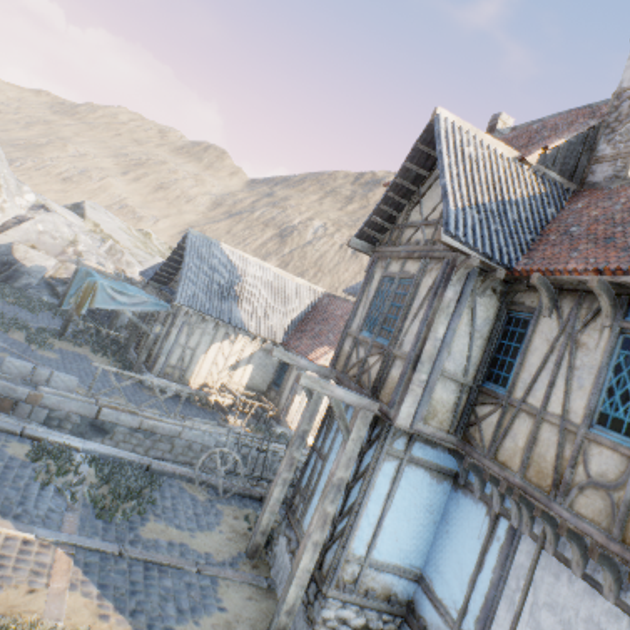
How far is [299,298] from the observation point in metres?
26.5

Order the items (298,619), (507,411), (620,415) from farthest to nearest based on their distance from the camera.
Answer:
(298,619)
(507,411)
(620,415)

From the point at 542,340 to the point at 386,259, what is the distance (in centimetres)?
456

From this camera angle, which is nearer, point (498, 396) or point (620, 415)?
point (620, 415)

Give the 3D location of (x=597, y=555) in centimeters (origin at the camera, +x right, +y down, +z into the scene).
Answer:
(318, 264, 630)

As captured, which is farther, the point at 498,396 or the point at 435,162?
the point at 435,162

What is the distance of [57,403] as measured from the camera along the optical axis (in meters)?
16.8

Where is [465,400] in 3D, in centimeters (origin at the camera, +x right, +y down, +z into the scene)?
(255, 137, 915)

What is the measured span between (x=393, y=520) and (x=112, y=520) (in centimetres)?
545

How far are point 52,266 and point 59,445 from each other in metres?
22.5

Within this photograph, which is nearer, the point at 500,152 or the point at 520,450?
the point at 520,450

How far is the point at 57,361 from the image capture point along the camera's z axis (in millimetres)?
20317

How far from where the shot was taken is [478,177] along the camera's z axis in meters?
9.91

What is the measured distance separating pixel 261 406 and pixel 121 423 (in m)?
7.91

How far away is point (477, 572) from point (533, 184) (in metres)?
7.28

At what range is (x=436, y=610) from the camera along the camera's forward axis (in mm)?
9218

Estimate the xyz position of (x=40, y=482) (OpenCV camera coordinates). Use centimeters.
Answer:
(-536, 317, 1155)

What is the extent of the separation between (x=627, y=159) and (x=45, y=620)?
12.4 m

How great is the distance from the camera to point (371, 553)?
380 inches

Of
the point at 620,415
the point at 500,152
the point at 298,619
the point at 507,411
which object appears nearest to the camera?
the point at 620,415

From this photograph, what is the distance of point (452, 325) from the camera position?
8.90 m

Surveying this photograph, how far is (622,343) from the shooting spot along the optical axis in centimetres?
665

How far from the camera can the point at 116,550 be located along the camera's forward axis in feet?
33.5
